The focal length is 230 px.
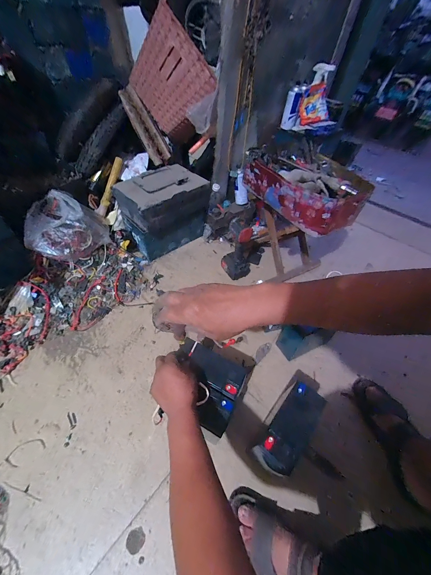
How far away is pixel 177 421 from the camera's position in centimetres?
39.2

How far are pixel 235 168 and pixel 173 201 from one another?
36.0cm

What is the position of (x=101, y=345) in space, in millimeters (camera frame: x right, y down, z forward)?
(-371, 188, 738)

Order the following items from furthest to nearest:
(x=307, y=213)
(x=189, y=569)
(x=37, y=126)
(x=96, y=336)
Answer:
(x=37, y=126) → (x=96, y=336) → (x=307, y=213) → (x=189, y=569)

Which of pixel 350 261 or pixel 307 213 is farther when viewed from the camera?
pixel 350 261

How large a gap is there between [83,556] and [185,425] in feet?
1.276

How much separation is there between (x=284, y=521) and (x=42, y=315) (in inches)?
35.07

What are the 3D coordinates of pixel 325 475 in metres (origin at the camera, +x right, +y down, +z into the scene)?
(0.273, 0.468, 0.561)

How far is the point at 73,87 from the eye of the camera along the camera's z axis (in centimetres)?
91.3

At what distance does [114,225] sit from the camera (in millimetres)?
997

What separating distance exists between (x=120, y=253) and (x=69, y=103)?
64.1 cm

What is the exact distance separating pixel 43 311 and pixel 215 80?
0.971 meters

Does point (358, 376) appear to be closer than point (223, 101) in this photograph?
Yes

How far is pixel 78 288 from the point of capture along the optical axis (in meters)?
0.844

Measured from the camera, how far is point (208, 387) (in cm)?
51.7

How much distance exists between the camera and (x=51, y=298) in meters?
0.810

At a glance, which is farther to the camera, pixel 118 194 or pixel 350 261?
pixel 350 261

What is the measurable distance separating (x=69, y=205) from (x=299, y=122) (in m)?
1.040

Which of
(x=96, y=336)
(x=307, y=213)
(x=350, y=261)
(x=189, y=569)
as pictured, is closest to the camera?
(x=189, y=569)

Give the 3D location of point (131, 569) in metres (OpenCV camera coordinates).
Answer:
(-0.168, 0.561, 0.451)

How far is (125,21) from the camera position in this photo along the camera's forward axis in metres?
1.023

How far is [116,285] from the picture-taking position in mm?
870

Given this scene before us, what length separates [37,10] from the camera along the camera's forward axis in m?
0.762
